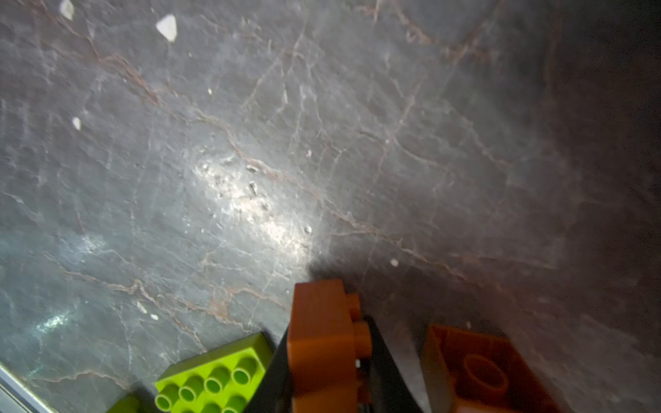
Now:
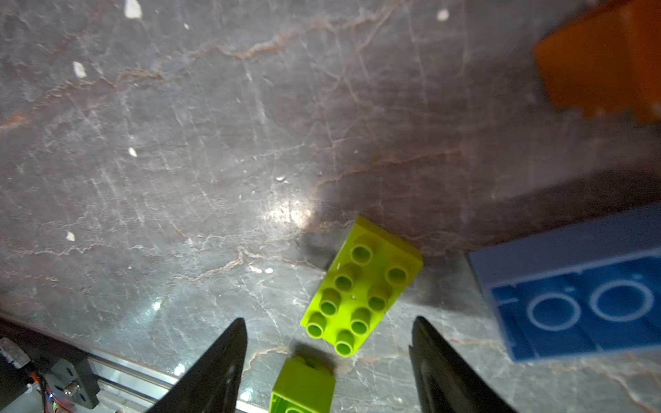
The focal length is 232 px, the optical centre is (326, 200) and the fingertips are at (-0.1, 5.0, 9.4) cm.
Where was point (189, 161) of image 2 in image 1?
[136, 181]
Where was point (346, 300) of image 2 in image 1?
[206, 394]
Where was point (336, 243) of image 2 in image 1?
[229, 340]
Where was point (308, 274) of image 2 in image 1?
[189, 343]
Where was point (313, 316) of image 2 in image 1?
[169, 386]
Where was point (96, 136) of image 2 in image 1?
[41, 74]
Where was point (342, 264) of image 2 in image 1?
[222, 367]
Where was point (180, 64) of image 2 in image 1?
[182, 109]
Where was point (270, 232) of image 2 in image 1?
[177, 291]
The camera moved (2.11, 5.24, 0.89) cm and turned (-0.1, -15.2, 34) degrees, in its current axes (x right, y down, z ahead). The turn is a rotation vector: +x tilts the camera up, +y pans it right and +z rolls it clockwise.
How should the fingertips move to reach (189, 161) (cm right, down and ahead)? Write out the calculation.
Same point in image 1: (136, 181)
Lens distortion: small
With the camera's turn undone = (136, 181) rotated by (0.1, 15.2, -34) degrees = (237, 261)
Shift in y = 261 - 161 = 100 px
Pixels from centre = 261 - 200 = 61 px
Depth = (focal length * move down - pixels from centre * move ahead) / shift = (232 * 5.24 - 61 * 0.89) / 100 = (1215.68 - 54.29) / 100 = 1161.39 / 100 = 11.6 cm
Right of the camera = (x - centre x) * depth / focal length = (189 - 326) * 11.6 / 232 = -6.9 cm
Down from the camera = (y - centre y) * depth / focal length = (161 - 200) * 11.6 / 232 = -1.9 cm
Offset = (right, down, depth) - fingertips = (-6.9, -1.9, 11.6) - (-0.1, 5.0, 9.4) = (-6.8, -6.9, 2.2) cm
Is that point where the fingertips would close? no
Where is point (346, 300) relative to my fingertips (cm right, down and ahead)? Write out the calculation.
Same point in image 1: (206, 394)
Lens distortion: small
With the camera's turn undone = (206, 394) rotated by (0.1, 15.2, -34) degrees = (393, 403)
Shift in y = 403 - 300 = 103 px
Pixels from centre = 403 - 200 = 203 px
Depth = (focal length * move down - pixels from centre * move ahead) / shift = (232 * 5.24 - 203 * 0.89) / 103 = (1215.68 - 180.67) / 103 = 1035.01 / 103 = 10.0 cm
Right of the camera: about 0.9 cm
Down from the camera: about 4.1 cm
Offset = (right, down, depth) - fingertips = (0.9, 4.1, 10.0) - (-0.1, 5.0, 9.4) = (1.0, -0.9, 0.6) cm
Is that point where the fingertips would close? maybe
